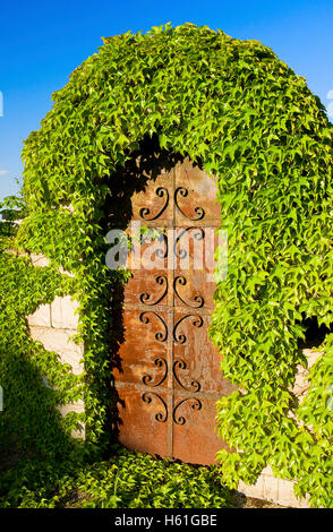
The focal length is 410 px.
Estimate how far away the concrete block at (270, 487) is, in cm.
326.4
